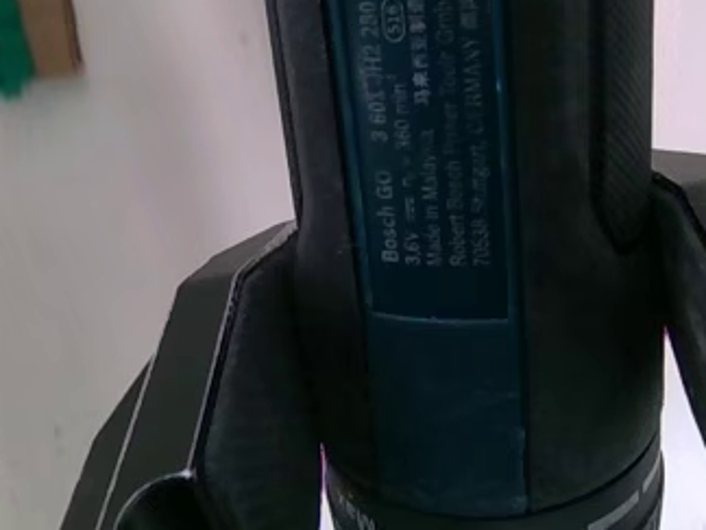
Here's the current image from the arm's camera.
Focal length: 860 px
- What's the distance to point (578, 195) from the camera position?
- 7.1cm
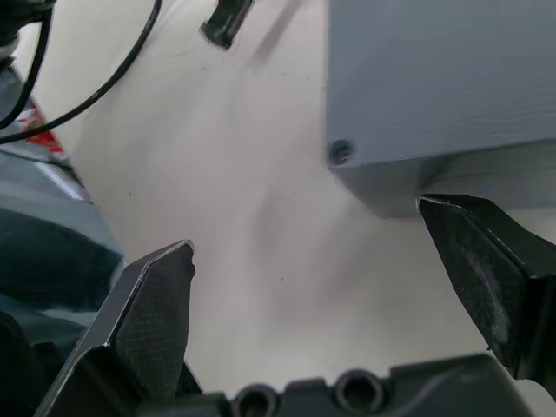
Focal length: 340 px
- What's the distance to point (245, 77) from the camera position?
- 20.3cm
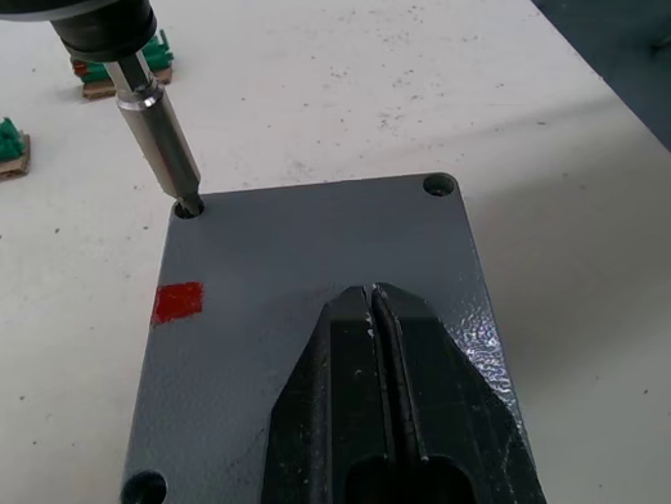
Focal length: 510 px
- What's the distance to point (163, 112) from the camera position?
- 10.6cm
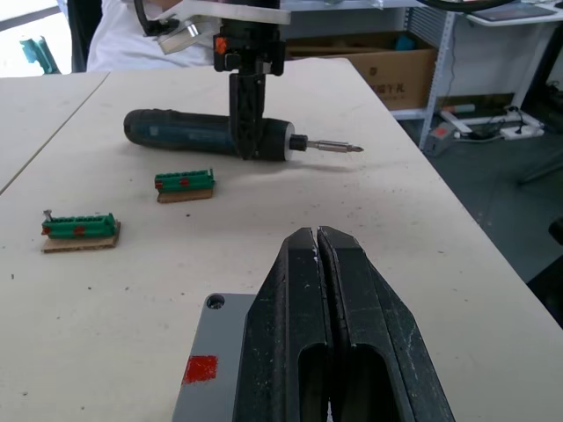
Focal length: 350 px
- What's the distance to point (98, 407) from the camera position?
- 16.6cm
